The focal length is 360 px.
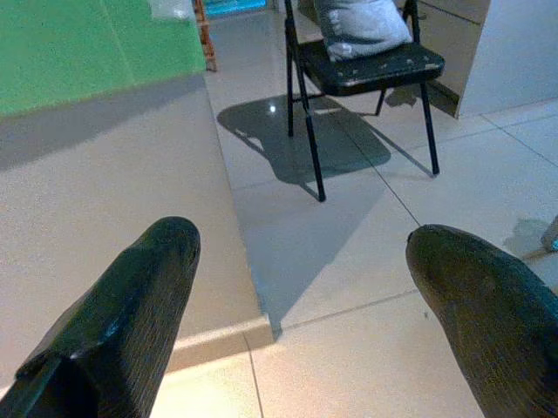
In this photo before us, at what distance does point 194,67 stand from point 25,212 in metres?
0.264

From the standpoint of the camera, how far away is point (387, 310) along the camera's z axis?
0.819m

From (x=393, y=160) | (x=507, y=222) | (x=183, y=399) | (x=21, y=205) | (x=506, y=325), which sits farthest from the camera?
(x=393, y=160)

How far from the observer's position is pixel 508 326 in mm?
65

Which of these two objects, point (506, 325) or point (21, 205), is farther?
point (21, 205)

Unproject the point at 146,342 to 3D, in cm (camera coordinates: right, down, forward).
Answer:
(-2.6, 2.5, 6.7)

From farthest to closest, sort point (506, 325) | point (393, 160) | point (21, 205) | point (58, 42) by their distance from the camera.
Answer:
1. point (393, 160)
2. point (21, 205)
3. point (58, 42)
4. point (506, 325)

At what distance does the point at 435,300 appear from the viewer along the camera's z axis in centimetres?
9.2

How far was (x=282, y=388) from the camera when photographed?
0.721m

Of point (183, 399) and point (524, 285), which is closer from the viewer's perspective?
point (524, 285)

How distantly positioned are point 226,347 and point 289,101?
82.7 cm

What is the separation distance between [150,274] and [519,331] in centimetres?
6.9

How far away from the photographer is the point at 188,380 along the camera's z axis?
2.447ft

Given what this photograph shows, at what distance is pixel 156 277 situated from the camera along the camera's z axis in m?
0.073

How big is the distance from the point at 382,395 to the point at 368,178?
0.649 metres

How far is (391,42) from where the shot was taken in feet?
3.158

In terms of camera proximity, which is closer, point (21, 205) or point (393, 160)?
point (21, 205)

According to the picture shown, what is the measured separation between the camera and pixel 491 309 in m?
0.070

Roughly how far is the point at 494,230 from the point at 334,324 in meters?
0.501

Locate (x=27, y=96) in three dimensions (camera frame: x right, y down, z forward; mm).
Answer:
(-237, -107, 332)

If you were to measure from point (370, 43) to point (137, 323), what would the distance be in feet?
3.385

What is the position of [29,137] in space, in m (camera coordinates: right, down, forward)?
(-0.257, -0.075, 0.362)

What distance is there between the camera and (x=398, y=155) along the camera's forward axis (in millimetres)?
1204
